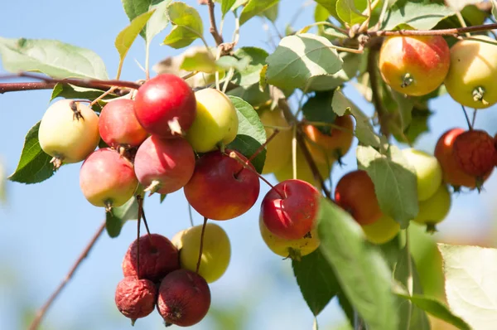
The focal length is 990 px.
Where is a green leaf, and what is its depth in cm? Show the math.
Location: (391, 181)
Opposite edges: (370, 147), (412, 218)
Apparent span = √((412 - 370)² + (218 - 147)²) = 82 px
Actual span ≈ 3.9 cm
Depth = focal length · actual span / apparent span = 990 · 3.9 / 82 = 47.1 cm
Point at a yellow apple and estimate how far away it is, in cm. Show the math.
Location: (69, 132)
Opposite edges: (58, 167), (75, 102)
Apparent span = √((75 - 58)² + (167 - 102)²) = 67 px
Actual span ≈ 2.7 cm
Depth = focal length · actual span / apparent span = 990 · 2.7 / 67 = 39.9 cm
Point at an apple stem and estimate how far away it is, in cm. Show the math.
Location: (201, 245)
Opposite edges: (197, 273), (205, 217)
Apparent span = √((205 - 197)² + (273 - 217)²) = 57 px
Actual span ≈ 2.5 cm
Depth = focal length · actual span / apparent span = 990 · 2.5 / 57 = 43.4 cm
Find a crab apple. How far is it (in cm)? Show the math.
Location: (222, 186)
Opposite edges: (183, 189), (259, 183)
Apparent span = √((259 - 183)² + (189 - 183)²) = 76 px
Actual span ≈ 3.1 cm
Depth = focal length · actual span / apparent span = 990 · 3.1 / 76 = 40.4 cm
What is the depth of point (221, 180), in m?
0.396
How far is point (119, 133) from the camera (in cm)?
38.8
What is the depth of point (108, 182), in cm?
39.0
